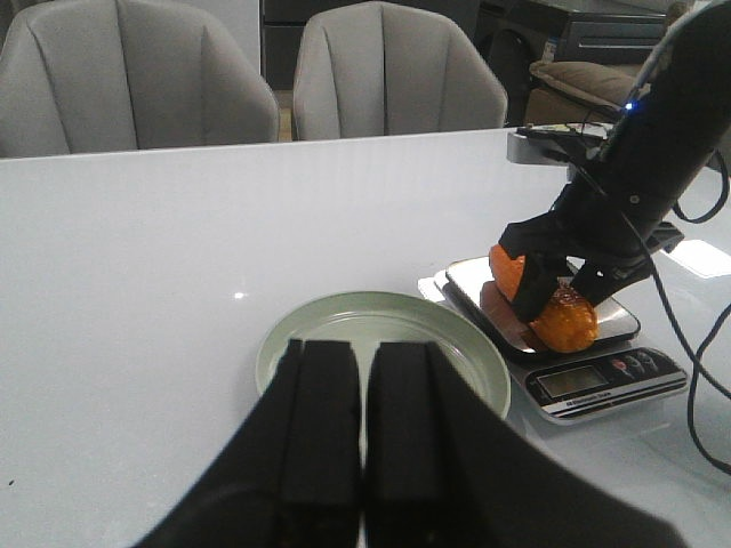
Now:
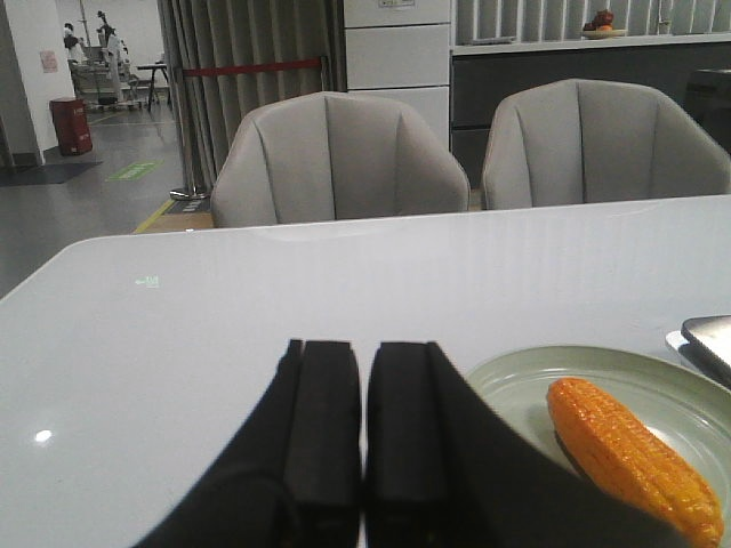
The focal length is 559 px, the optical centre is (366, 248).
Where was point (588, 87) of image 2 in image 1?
[391, 12]
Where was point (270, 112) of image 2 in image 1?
[47, 13]
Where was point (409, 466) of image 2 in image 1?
on the gripper
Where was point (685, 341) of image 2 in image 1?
[447, 281]
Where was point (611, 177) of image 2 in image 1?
[409, 103]
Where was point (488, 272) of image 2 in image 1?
[296, 212]
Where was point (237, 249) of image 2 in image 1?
[21, 188]
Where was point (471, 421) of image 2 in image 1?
on the gripper
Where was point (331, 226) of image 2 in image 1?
[135, 157]
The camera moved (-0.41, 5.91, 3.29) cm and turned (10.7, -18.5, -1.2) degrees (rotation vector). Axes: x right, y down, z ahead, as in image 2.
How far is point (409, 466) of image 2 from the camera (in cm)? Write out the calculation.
In image 1: it moves with the camera, so can't triangulate
Depth ≈ 8.0 cm
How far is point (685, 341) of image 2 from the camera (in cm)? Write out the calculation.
In image 1: (447, 281)
Lens distortion: small
Corrected for the turn = (447, 281) rotated by (-10.7, 18.5, 1.2) degrees = (652, 403)
Disparity in y = 403 - 341 = 62 px
Pixels from centre = 403 - 248 = 155 px
Depth = (focal length * move down - pixels from centre * move ahead) / disparity = (559 * 5.91 - 155 * 3.29) / 62 = (3303.69 - 509.95) / 62 = 2793.74 / 62 = 45.1 cm
